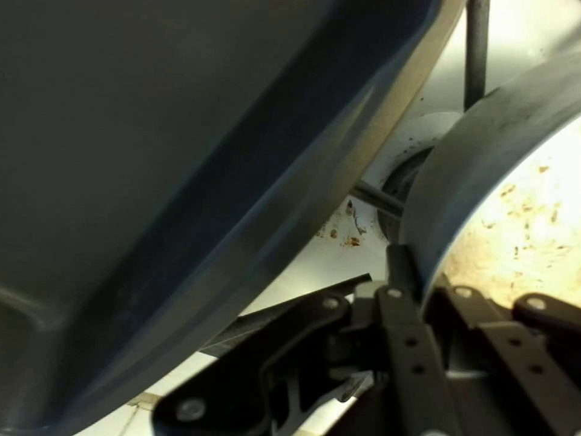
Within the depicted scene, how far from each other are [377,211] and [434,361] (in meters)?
0.158

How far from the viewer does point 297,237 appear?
0.129 metres

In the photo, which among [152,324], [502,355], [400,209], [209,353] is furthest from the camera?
[209,353]

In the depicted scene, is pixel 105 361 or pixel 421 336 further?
pixel 105 361

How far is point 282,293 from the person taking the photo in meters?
0.269

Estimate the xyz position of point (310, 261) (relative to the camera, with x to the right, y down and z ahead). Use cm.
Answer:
(1.2, 2.6, 26.2)

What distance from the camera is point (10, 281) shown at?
19.5cm

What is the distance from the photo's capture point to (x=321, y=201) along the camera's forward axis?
0.406 feet

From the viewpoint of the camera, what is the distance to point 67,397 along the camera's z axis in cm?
16.6

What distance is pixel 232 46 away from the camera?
5.98 inches

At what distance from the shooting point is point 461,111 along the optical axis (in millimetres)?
213

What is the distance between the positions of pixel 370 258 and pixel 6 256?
177mm

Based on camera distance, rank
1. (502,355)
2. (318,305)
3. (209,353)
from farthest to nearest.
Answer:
(209,353) > (318,305) > (502,355)

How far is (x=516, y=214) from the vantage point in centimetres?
18.2

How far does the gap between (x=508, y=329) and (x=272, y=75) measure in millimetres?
109

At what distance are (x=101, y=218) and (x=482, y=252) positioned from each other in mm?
160

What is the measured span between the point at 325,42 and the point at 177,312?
0.098 metres

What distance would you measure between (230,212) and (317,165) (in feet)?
0.110

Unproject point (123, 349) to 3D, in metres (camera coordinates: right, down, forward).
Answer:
(-0.055, 0.044, 0.153)

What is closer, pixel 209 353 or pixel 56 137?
pixel 56 137

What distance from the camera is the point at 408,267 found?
0.472 ft

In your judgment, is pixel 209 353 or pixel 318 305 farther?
pixel 209 353

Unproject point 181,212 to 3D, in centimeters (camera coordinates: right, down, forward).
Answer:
(-4.0, -0.2, 16.9)
